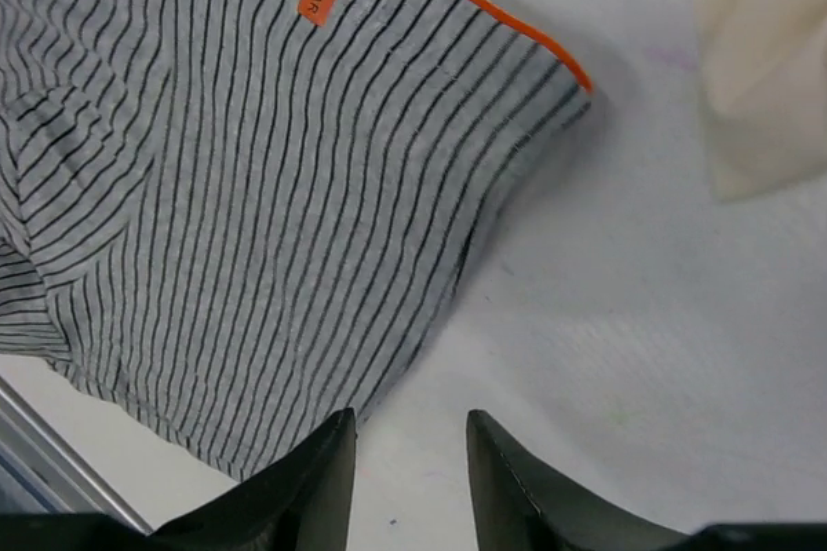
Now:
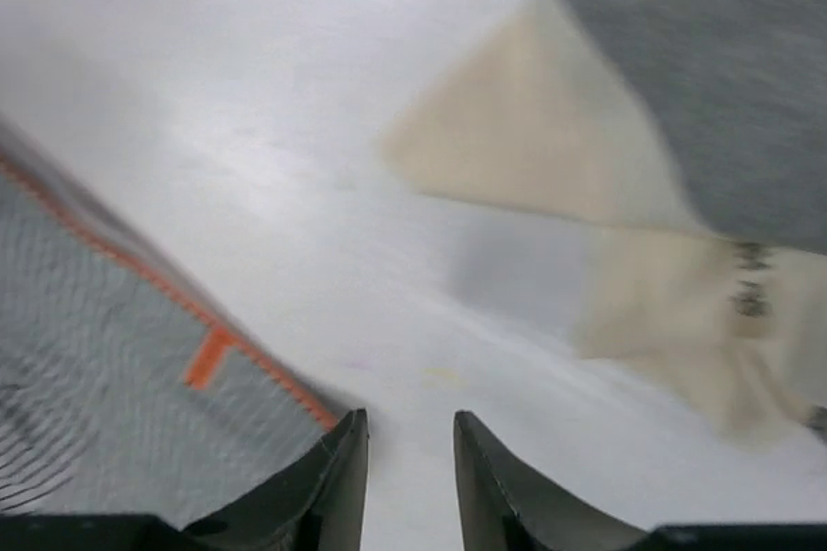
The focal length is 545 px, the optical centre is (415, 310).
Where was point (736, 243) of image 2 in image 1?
out of view
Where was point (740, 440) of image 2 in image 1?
out of view
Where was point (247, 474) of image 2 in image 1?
[402, 218]
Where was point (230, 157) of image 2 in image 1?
out of view
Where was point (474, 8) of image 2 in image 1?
out of view
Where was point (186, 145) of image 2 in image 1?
out of view
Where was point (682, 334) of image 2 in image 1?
out of view
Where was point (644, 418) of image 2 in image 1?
out of view
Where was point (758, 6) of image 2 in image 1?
out of view
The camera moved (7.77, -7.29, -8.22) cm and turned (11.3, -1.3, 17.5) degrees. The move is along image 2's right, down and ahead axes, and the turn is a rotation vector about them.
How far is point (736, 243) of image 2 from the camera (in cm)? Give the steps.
In image 1: out of view, so can't triangulate
Depth by eye ≈ 16.6 cm
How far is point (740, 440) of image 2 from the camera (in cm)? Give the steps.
In image 1: out of view, so can't triangulate
Depth by eye ≈ 19.2 cm
